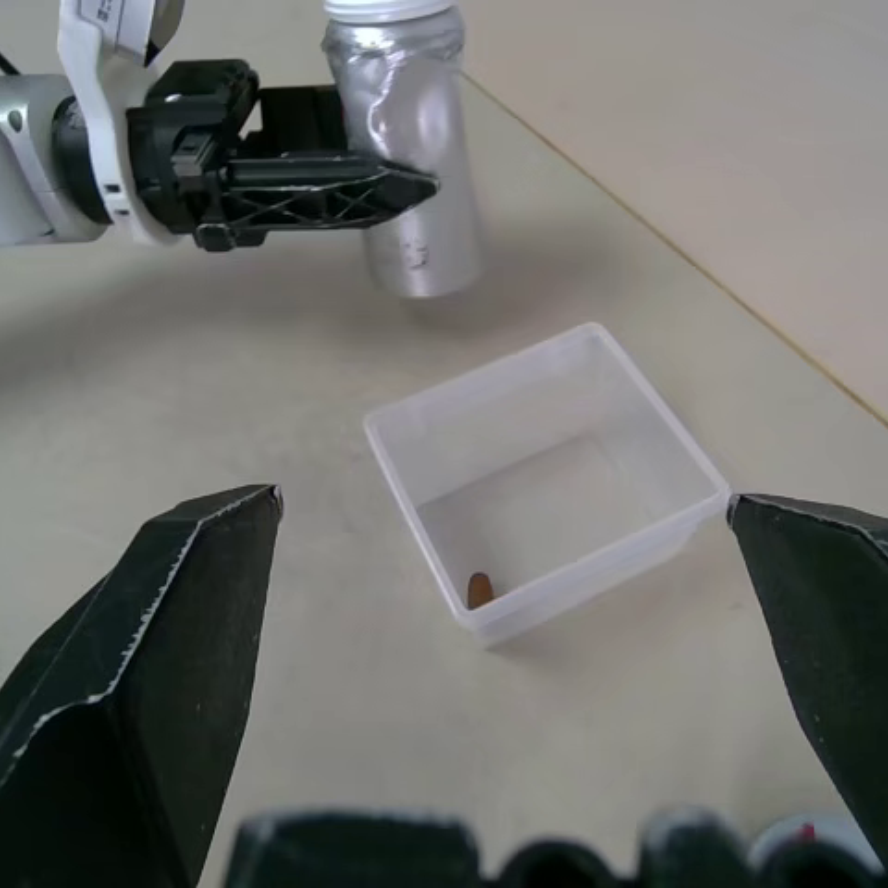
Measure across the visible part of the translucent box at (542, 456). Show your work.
Real size: about 8.3 cm
Opposite edges: (496, 361), (608, 588)
Apparent size = sqrt((608 - 496)^2 + (588 - 361)^2) = 253 px
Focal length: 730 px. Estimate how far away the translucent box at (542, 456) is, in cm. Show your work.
Depth = focal length * real size / apparent size = 730 * 8.3 / 253 = 23.9 cm
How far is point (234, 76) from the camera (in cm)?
25.0
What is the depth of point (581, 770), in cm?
19.2
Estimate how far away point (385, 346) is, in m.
0.301
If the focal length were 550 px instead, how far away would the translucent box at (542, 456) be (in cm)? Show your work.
Depth = focal length * real size / apparent size = 550 * 8.3 / 253 = 18.0 cm
